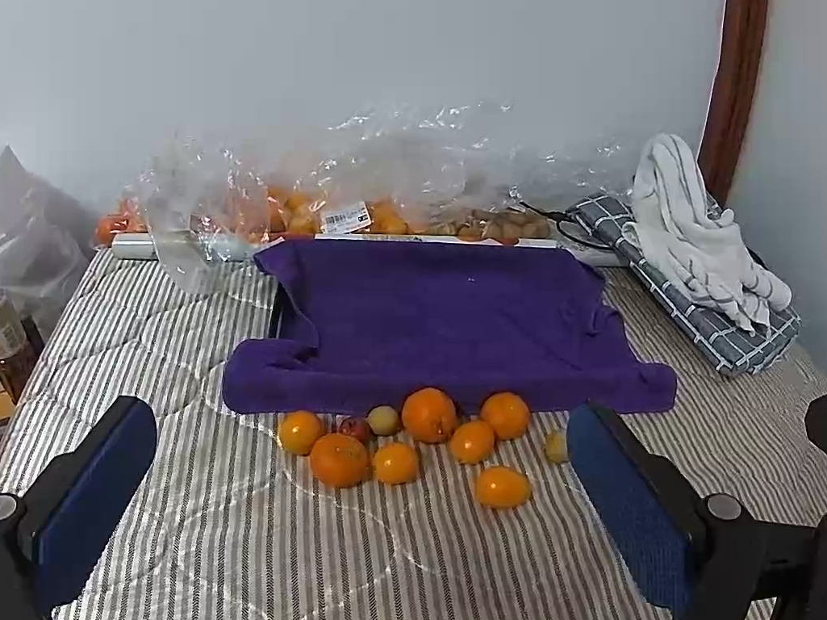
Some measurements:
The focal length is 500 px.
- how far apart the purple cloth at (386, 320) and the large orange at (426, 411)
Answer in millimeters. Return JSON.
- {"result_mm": 144}
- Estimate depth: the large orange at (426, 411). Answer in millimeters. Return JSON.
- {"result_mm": 350}
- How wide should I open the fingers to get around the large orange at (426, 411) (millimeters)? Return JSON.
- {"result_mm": 42}
